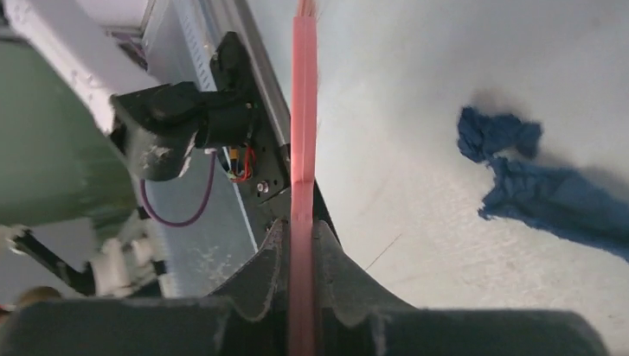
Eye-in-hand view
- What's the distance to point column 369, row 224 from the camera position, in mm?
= 327
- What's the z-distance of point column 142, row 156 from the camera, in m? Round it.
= 0.35
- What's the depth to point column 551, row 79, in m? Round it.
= 0.21
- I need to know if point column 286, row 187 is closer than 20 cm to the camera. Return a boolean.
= False
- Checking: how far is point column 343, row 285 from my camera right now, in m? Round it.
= 0.08
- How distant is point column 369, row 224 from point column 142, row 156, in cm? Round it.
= 22
